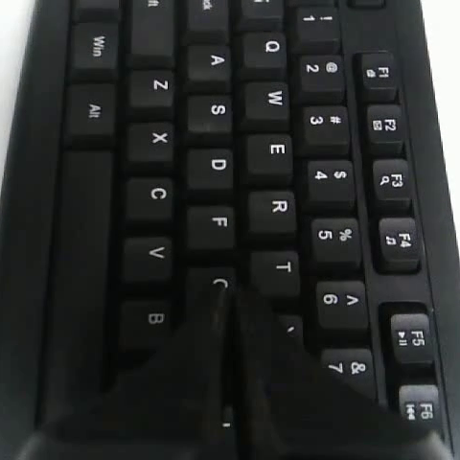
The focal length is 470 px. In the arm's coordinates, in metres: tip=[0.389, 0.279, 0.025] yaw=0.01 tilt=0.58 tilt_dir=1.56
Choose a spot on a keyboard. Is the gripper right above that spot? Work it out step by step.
Keyboard: pixel (202, 143)
Spot straight below the gripper: (228, 340)
Error right in the picture ≈ -0.008 m
Error up in the picture ≈ 0.061 m
Picture right, in the arm's axes = (cos(yaw), sin(yaw)) = (cos(0.01), sin(0.01)) = (1.000, 0.010)
Picture up, in the arm's axes = (-sin(yaw), cos(yaw)) = (-0.010, 1.000)
Move = error right * picture right + error up * picture up = -0.008 * (1.000, 0.010) + 0.061 * (-0.010, 1.000) = (-0.009, 0.061) m
Target = tip + move = (0.389, 0.279) + (-0.009, 0.061) = (0.380, 0.340) m
Distance to move = sqrt((-0.009)^2 + 0.061^2) = 0.062 m
Lined up (within 0.02 m)? 0.062 >= 0.02, so no
